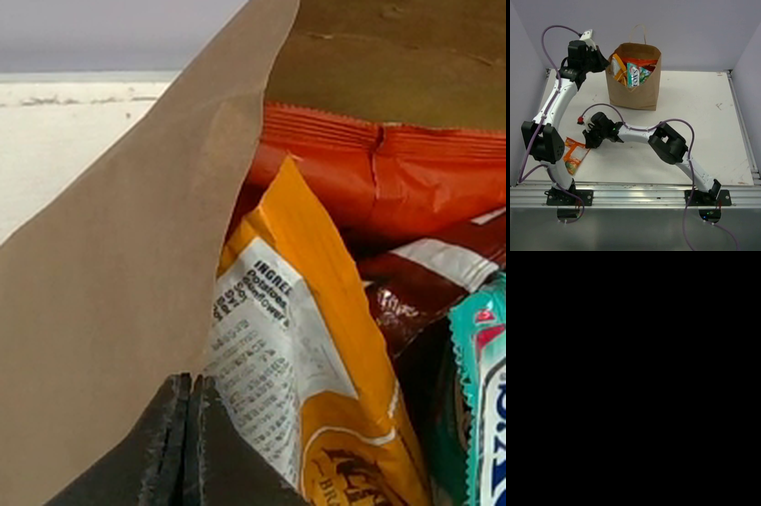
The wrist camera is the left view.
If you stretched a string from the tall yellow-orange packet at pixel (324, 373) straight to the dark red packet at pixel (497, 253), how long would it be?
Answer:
0.107 m
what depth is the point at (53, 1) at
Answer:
0.438 m
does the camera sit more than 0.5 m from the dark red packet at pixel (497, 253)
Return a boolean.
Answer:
False
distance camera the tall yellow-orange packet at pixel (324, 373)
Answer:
0.181 m
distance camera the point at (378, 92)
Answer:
0.272 m
